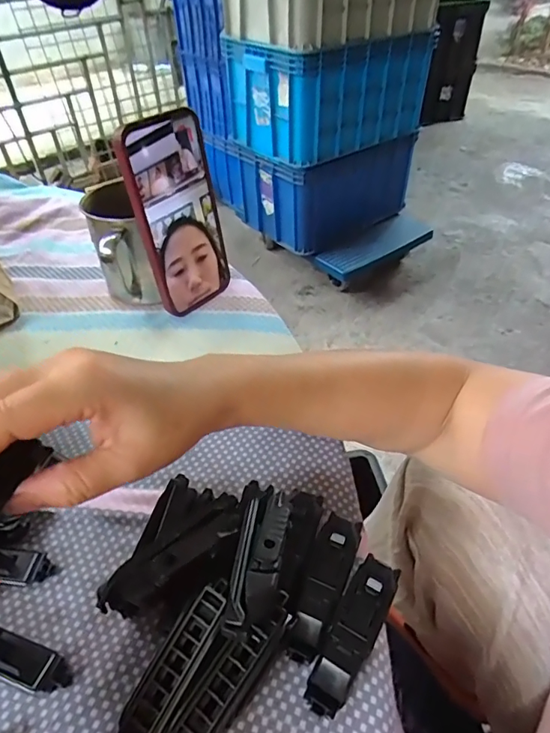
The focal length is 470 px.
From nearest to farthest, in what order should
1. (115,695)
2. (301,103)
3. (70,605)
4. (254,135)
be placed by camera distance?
(115,695) → (70,605) → (301,103) → (254,135)

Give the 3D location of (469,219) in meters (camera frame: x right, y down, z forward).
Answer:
(0.929, -0.700, 2.259)

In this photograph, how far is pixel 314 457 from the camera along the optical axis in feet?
1.051

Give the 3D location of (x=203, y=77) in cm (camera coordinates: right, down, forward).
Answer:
(-33.8, -136.3, 223.0)

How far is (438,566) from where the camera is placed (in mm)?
365

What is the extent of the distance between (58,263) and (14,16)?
8.106ft

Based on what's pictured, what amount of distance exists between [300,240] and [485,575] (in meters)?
1.523

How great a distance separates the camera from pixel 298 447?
1.068 feet

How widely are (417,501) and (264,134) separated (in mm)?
1513

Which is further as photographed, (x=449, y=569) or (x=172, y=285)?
(x=172, y=285)

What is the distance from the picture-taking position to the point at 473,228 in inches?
86.91

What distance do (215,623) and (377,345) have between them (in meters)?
1.408

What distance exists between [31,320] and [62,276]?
0.240 feet

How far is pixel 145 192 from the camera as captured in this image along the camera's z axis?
36.6 centimetres

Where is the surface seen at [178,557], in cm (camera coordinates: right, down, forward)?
(-4.7, 9.4, 23.1)

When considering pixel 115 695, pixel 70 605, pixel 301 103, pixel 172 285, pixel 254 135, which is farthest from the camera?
pixel 254 135

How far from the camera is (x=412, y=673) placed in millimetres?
861

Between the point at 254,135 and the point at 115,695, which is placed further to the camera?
the point at 254,135

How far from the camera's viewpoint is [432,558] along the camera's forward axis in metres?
0.366

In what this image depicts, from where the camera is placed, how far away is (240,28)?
60.03 inches

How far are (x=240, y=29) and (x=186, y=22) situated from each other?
0.830 metres

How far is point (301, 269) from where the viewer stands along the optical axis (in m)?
2.066

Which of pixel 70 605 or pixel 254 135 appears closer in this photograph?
pixel 70 605
